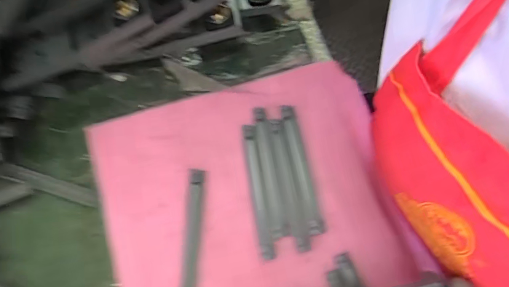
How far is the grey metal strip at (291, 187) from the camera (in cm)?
38.3
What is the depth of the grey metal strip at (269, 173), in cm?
38.9
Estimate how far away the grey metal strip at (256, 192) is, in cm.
38.1
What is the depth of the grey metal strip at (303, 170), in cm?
38.9
